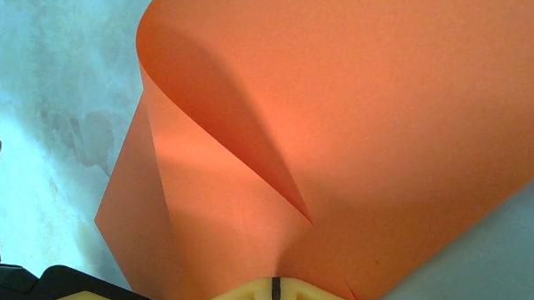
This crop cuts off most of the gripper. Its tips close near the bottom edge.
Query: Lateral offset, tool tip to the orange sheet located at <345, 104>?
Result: right by 0.014 metres
